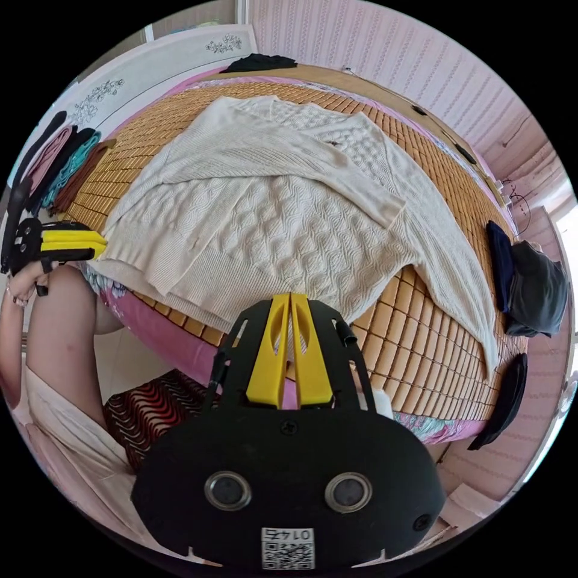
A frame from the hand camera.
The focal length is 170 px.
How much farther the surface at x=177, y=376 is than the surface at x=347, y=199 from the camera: 147 mm.
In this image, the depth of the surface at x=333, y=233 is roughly 204 mm.
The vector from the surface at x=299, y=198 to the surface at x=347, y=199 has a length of 73 mm.
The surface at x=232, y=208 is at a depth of 197 mm.
